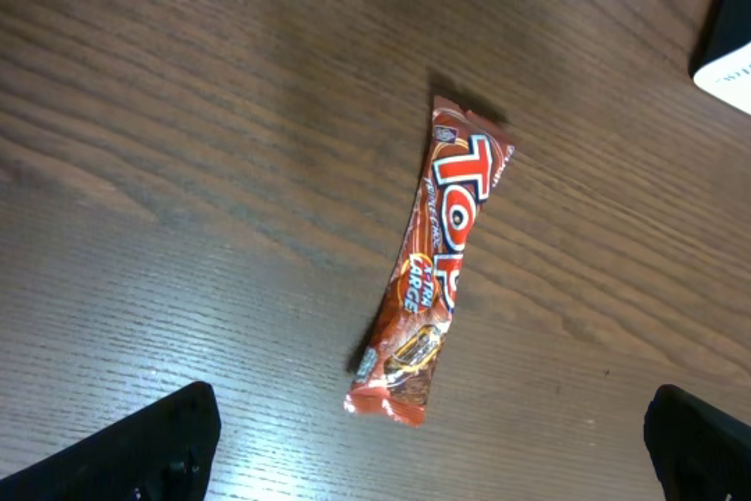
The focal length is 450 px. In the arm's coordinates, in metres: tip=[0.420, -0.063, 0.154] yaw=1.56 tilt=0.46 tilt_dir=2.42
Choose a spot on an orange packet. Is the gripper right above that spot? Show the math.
Orange packet: at (470, 150)
Spot straight below the gripper: (335, 281)
Offset right in the picture ≈ 0.062 m
Offset up in the picture ≈ 0.070 m
Picture right, in the arm's axes = (cos(yaw), sin(yaw)) = (cos(1.56), sin(1.56)) = (0.011, 1.000)
Picture up, in the arm's axes = (-sin(yaw), cos(yaw)) = (-1.000, 0.011)
Move = offset right × picture right + offset up × picture up = 0.062 × (0.011, 1.000) + 0.070 × (-1.000, 0.011) = (-0.069, 0.063) m
Target = tip + move = (0.420, -0.063) + (-0.069, 0.063) = (0.351, 0.000) m
Length of the move = √((-0.069)² + 0.063²) = 0.093 m
Lined up (within 0.02 m)? 0.093 ≥ 0.02, so no
